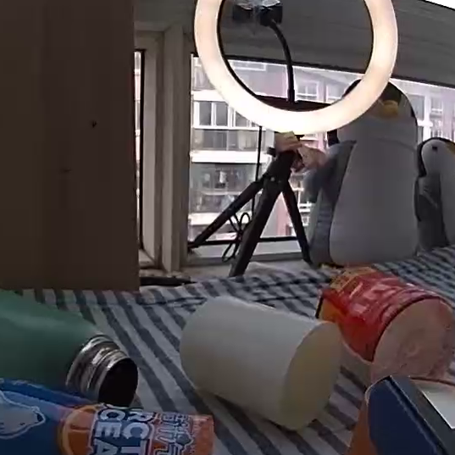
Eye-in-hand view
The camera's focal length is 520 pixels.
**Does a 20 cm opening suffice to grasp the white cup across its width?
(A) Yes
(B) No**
A

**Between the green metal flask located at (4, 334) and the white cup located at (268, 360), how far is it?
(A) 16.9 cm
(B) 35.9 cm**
A

